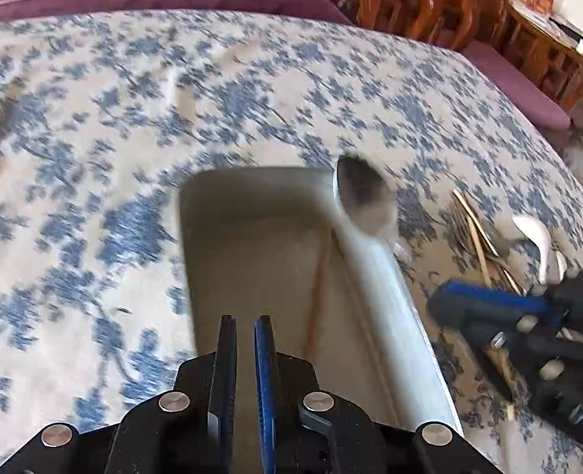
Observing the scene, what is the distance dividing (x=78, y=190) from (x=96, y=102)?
12.8 cm

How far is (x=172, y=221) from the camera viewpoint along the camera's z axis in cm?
26.5

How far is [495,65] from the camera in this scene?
3.606ft

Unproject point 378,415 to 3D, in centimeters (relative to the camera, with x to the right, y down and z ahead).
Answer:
(5.6, 10.9, 21.3)

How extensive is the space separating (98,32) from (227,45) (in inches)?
7.49

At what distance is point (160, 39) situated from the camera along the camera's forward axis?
17.39 inches

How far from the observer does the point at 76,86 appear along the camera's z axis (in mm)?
342

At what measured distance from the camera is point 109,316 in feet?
0.69

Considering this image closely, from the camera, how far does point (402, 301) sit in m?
0.21

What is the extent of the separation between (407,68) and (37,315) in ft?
1.99

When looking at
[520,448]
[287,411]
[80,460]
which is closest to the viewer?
[80,460]

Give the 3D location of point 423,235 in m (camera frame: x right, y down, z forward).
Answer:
(0.116, -0.001, 0.320)

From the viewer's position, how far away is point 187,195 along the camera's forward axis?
220 mm

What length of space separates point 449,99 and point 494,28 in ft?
4.12

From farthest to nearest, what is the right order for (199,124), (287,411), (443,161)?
(443,161) > (199,124) > (287,411)

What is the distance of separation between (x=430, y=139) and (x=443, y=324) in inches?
12.80

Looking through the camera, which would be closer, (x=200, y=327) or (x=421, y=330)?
(x=421, y=330)

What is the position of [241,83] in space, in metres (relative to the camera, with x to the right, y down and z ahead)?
(-0.054, -0.175, 0.407)

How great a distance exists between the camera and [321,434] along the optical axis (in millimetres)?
75

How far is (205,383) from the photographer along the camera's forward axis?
9.1 centimetres

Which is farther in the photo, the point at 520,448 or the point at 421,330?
the point at 520,448

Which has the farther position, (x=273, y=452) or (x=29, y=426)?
(x=29, y=426)

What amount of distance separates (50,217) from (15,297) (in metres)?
0.07
